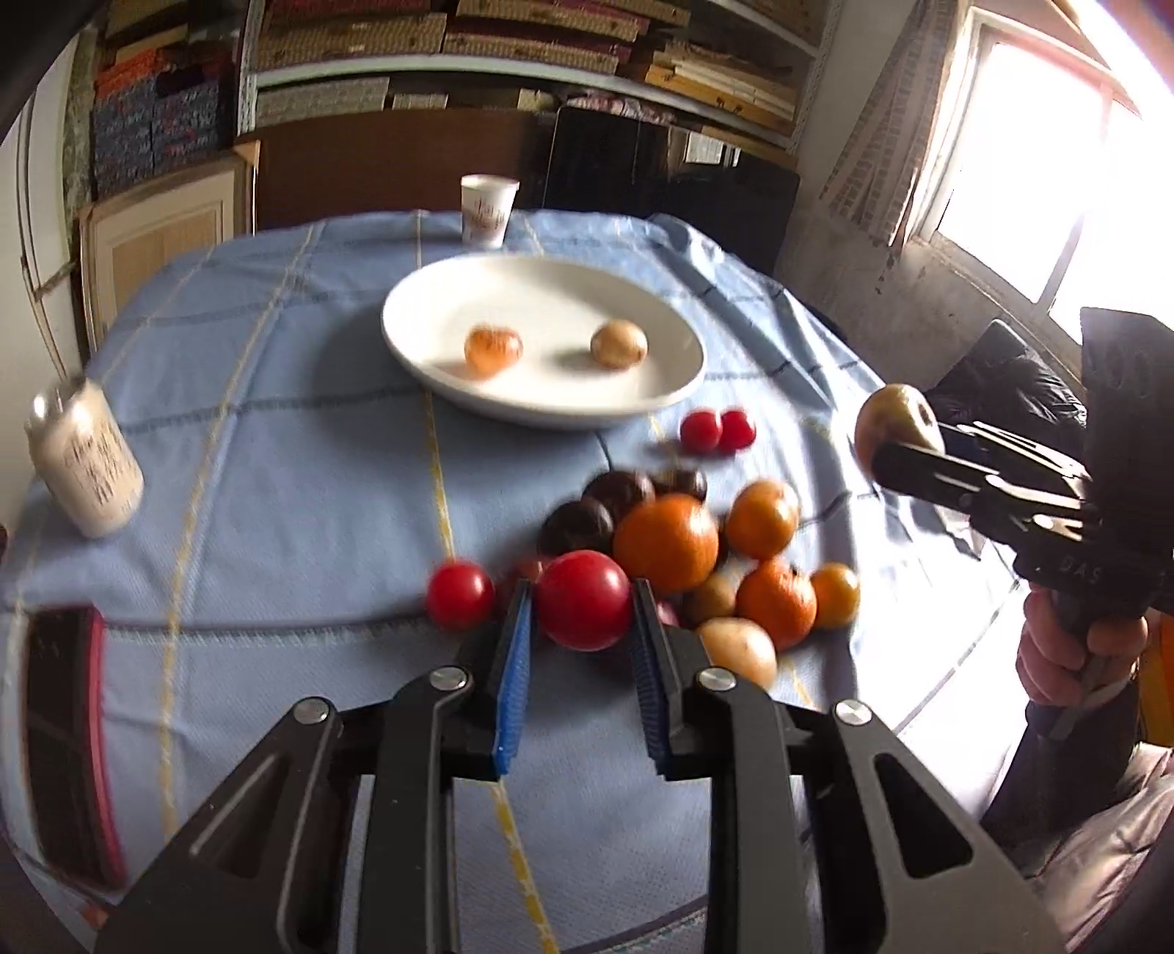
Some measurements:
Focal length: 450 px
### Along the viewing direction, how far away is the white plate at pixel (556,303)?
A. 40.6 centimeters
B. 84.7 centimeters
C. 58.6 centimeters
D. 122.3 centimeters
A

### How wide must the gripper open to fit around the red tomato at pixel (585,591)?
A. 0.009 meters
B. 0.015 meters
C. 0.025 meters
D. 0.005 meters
C

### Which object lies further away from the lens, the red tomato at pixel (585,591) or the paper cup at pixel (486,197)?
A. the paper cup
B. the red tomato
A

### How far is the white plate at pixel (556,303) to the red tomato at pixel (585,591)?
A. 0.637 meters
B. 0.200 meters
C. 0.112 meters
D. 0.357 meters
D

